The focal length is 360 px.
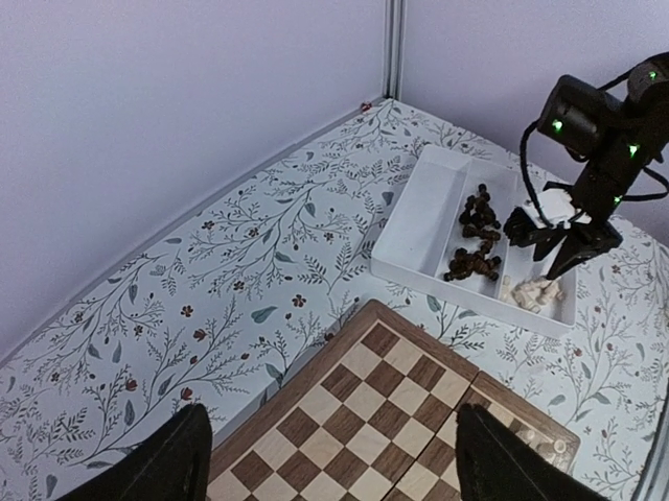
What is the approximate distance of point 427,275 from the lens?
15.55 inches

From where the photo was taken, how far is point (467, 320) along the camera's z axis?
39.4 cm

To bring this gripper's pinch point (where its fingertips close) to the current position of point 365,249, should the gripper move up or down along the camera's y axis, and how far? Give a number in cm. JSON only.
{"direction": "up", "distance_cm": 4.6}

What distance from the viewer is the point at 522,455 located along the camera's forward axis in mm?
61

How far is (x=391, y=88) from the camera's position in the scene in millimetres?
770

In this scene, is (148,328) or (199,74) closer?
(148,328)

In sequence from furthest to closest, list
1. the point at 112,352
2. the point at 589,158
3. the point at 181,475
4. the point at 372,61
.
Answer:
the point at 372,61
the point at 112,352
the point at 589,158
the point at 181,475

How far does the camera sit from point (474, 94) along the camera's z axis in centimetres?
64.8

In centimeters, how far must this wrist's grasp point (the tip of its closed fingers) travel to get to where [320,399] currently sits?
24.7

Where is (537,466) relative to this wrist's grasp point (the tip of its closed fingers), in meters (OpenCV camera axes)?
(0.043, -0.005, -0.037)

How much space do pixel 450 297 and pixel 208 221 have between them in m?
0.36

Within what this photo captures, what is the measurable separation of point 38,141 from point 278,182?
36.5 cm

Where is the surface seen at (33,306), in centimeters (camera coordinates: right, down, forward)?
(-43.1, 8.9, 38.8)

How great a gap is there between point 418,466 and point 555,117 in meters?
0.35

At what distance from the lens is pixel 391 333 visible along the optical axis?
14.32 inches

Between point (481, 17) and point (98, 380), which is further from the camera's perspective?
point (481, 17)

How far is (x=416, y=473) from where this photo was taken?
26.9 centimetres

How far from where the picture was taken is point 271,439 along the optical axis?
0.29m

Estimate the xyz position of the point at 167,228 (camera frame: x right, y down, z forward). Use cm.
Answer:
(-25.1, -2.7, 50.8)

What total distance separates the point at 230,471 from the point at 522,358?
33.3 cm

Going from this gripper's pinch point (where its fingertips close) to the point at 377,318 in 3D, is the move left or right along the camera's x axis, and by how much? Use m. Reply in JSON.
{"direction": "right", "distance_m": 0.050}

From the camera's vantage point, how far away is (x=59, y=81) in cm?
29.2

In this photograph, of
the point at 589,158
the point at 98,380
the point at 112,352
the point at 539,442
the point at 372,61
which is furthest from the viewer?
the point at 372,61

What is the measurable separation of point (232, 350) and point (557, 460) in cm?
36.8

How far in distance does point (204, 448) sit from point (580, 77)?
0.70 m

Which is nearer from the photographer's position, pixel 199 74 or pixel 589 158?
pixel 589 158

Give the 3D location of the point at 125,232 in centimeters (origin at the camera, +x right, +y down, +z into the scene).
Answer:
(-30.5, -2.0, 47.0)
